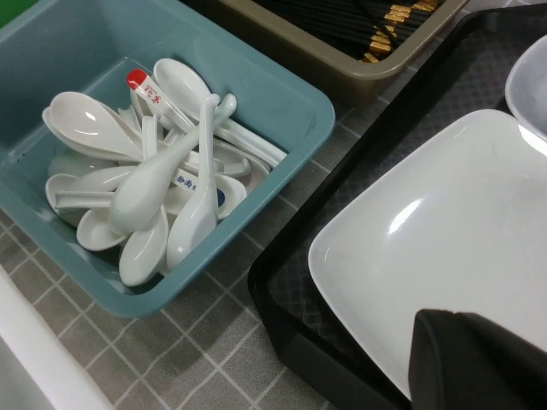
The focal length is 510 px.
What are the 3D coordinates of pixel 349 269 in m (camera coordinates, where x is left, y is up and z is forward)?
(-0.062, -0.053, 0.422)

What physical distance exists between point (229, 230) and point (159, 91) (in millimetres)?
183

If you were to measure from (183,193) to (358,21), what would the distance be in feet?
0.884

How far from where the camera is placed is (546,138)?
448 mm

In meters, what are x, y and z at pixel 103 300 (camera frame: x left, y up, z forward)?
(0.115, -0.064, 0.344)

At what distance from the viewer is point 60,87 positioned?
0.522m

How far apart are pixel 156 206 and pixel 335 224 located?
150mm

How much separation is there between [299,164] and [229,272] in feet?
0.403

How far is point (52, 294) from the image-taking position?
44.7cm

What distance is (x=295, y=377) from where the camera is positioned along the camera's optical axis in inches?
15.59

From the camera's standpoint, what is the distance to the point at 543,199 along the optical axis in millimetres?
441

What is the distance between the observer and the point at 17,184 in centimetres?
47.6

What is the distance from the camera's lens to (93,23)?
51.3cm

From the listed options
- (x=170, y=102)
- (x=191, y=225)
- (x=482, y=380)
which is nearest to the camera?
(x=482, y=380)

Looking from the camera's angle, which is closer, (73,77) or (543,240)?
(543,240)

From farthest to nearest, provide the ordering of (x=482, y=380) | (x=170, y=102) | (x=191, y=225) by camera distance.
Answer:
(x=170, y=102)
(x=191, y=225)
(x=482, y=380)

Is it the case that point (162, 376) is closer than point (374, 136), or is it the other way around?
point (162, 376)

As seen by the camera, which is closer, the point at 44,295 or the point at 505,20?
the point at 44,295

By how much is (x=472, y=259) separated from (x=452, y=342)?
0.346 metres

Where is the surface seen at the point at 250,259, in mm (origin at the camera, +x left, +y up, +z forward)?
(20, -48, 448)

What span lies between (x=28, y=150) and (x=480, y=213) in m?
0.432

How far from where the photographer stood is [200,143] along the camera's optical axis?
17.63 inches

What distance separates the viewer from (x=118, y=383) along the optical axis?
1.330 feet
